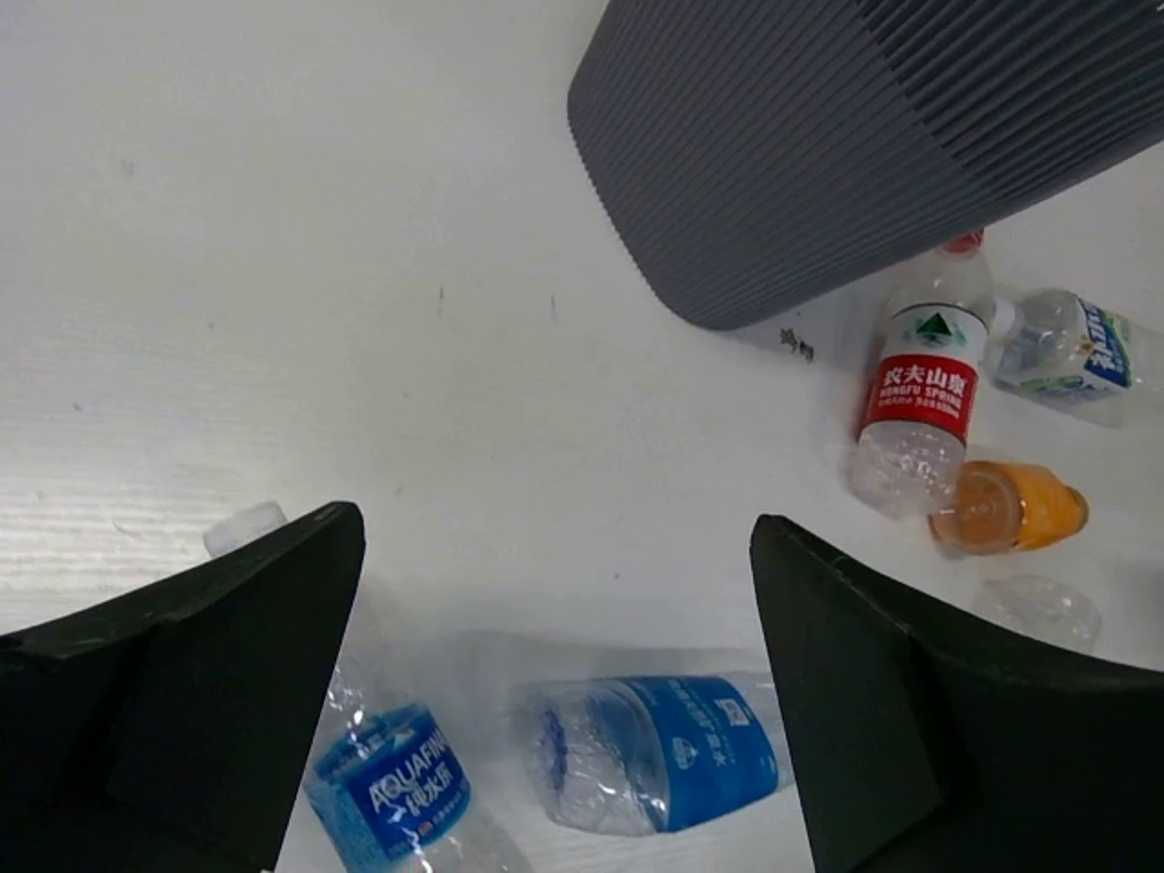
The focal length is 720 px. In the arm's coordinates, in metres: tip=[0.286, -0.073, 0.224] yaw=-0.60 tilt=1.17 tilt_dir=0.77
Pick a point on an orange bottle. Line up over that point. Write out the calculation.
Orange bottle: pixel (1012, 508)
Going straight down, the gripper lands at: (381, 577)
Gap right in the picture: about 0.372 m
Gap up in the picture: about 0.050 m
Picture right, in the arm's axes = (cos(yaw), sin(yaw)) = (cos(-0.60), sin(-0.60)) = (0.825, -0.565)
Picture up, in the arm's axes = (-sin(yaw), cos(yaw)) = (0.565, 0.825)
Move = gap right * picture right + gap up * picture up = 0.372 * (0.825, -0.565) + 0.050 * (0.565, 0.825) = (0.335, -0.169) m
New position = tip + move = (0.286, -0.073) + (0.335, -0.169) = (0.621, -0.242) m
Distance to move = sqrt(0.335^2 + (-0.169)^2) = 0.375 m
Lined up already (within 0.02 m)? 0.375 >= 0.02, so no
